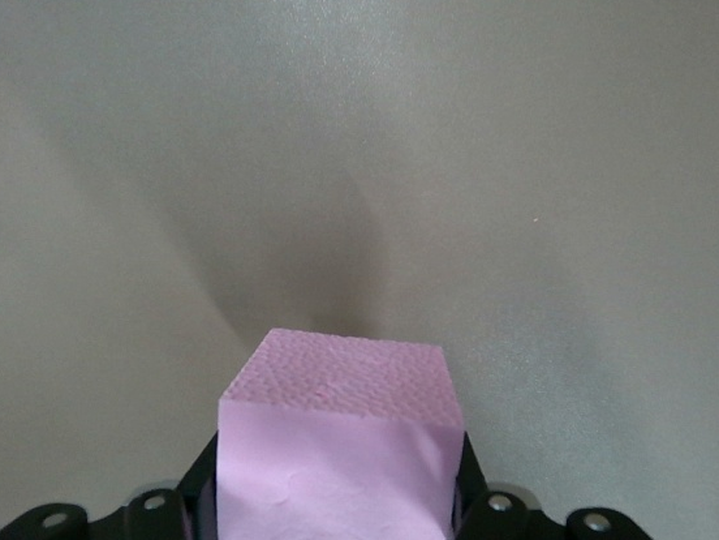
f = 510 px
Query: what is distance of the pink block located at column 332, row 470 to the camera
Result: approximately 124 mm
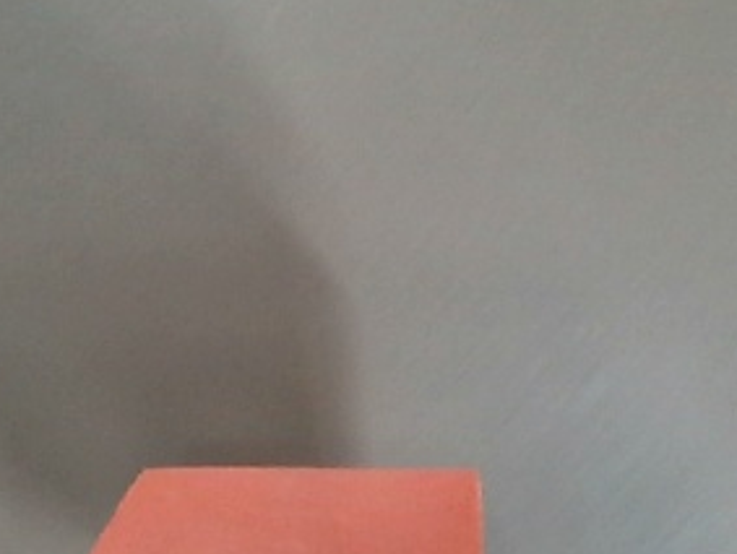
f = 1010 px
Query: what is distance of pixel column 696, row 313 to the camera
Result: approximately 237 mm
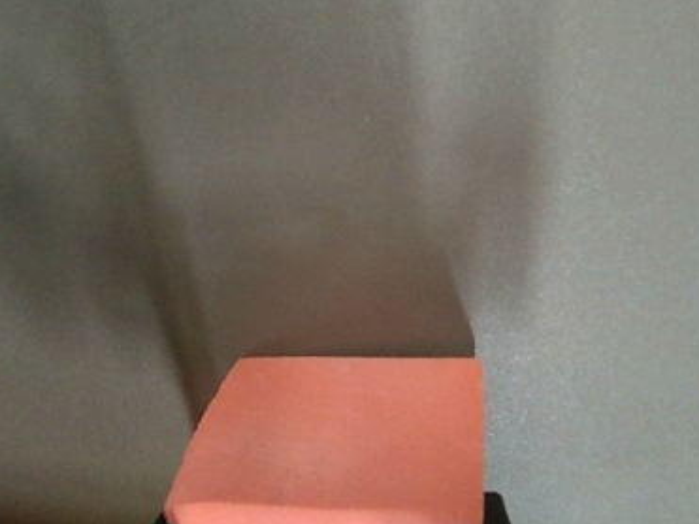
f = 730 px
Query: what is distance of the orange block located at column 332, row 475 to the camera
Result: approximately 137 mm
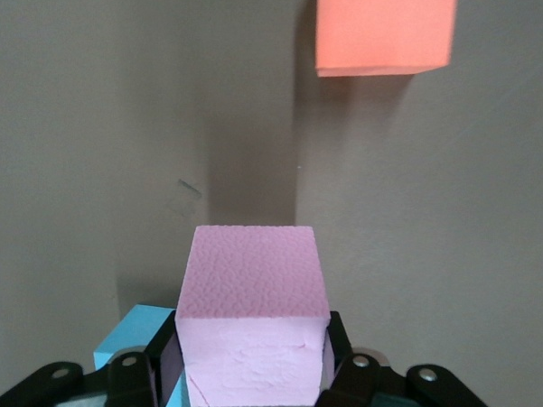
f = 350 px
Query: what is distance of the pink block located at column 249, row 326 to the camera
Result: approximately 137 mm
